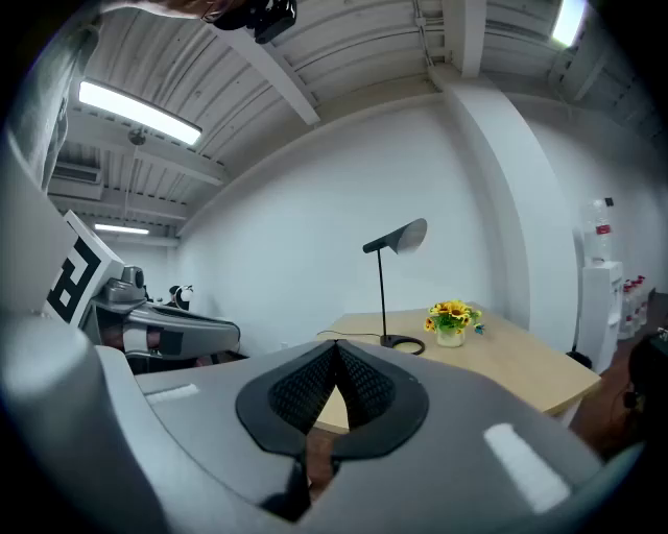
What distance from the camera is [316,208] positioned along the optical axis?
1400 mm

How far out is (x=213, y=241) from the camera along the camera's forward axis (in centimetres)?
222.5

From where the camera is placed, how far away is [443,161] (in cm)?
94.7

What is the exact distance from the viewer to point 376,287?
117.3 centimetres

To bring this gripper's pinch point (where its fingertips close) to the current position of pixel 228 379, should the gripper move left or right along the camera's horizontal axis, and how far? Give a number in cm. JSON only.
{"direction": "left", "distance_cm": 3.6}

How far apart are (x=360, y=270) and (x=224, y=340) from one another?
3.780ft

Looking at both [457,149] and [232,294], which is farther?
[232,294]

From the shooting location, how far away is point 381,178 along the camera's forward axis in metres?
1.156

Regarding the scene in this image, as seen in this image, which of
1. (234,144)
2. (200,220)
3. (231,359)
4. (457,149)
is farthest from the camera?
(200,220)

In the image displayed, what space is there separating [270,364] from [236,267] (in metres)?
2.267

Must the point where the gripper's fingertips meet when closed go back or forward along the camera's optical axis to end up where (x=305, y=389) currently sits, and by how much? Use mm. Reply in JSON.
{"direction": "back", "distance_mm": 41}

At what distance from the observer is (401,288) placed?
43.00 inches

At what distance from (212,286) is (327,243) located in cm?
225.5

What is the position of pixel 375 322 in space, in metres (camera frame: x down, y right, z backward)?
(0.359, 0.244, -0.915)

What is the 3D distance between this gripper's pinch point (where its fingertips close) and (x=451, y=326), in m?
0.558

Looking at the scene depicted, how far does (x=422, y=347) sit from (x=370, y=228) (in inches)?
35.90

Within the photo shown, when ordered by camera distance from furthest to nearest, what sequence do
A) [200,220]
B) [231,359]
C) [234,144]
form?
[200,220] → [231,359] → [234,144]

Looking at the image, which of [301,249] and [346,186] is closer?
[346,186]

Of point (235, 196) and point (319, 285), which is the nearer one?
point (319, 285)

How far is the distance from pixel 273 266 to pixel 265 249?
231 millimetres

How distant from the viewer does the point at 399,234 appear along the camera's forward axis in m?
0.477

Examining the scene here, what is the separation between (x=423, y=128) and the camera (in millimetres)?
988

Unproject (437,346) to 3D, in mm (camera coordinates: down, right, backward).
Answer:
(310, 384, -489)

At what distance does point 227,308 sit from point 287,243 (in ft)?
4.992

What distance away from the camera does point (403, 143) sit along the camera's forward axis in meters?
1.068

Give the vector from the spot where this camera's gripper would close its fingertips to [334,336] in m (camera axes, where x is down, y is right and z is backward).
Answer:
(0.329, 0.003, -0.683)

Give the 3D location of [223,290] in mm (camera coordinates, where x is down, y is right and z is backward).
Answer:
(395, -1681, -2071)
